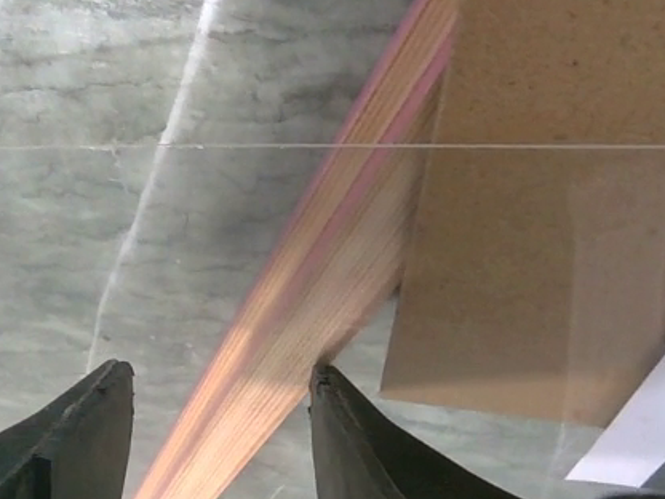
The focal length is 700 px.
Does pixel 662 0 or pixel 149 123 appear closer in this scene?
pixel 662 0

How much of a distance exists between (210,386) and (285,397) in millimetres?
23

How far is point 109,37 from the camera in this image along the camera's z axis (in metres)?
0.123

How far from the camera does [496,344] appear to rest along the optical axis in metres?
0.151

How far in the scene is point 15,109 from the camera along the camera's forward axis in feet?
0.451

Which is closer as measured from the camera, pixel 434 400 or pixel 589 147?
pixel 589 147

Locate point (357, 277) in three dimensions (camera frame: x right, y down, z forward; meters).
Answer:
(0.005, 0.006, 0.148)

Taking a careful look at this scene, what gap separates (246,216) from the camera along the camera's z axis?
0.150 meters

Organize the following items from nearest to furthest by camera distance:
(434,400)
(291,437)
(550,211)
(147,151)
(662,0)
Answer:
(662,0), (550,211), (147,151), (434,400), (291,437)

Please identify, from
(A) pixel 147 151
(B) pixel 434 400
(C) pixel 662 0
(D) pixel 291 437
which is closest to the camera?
(C) pixel 662 0

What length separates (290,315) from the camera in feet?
0.545

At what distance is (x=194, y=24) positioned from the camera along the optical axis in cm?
11.9

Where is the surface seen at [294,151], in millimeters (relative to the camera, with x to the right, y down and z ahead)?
(-8, -19, 135)

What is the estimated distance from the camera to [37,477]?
79 mm

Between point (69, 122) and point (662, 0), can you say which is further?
point (69, 122)

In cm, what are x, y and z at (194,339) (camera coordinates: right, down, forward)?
(-3.8, 2.4, 18.4)

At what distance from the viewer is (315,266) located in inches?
5.96

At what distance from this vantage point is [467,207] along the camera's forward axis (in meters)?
0.122

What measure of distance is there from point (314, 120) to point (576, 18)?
5.1 cm

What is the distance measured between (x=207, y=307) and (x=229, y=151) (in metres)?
0.051

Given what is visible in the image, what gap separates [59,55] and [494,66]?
0.079 metres

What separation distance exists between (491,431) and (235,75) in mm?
117
